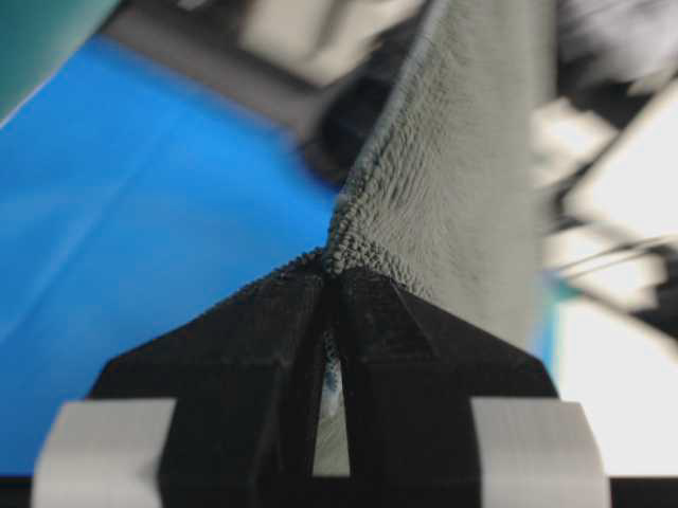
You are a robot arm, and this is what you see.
Now find how far the point at (119, 341) is from the point at (256, 67). In inches, please. Answer in a sentence. Between the point at (256, 67) and the point at (119, 341), the distance is 20.9 in.
At what distance from the camera does the point at (563, 330) appear? In inches, please. Answer in a sentence. The point at (563, 330) lies at roughly 35.8 in from the camera.
The point at (97, 169) from the point at (139, 103), distance? In inches, please. Answer in a sentence. The actual distance between the point at (97, 169) and the point at (139, 103) is close to 5.4 in.
Is it more than 10 in from the camera to the point at (114, 103)? Write 1 for yes and 0 for no. 1
Range to the point at (119, 341)? In inches, please. Answer in a sentence. The point at (119, 341) is at a depth of 24.2 in.
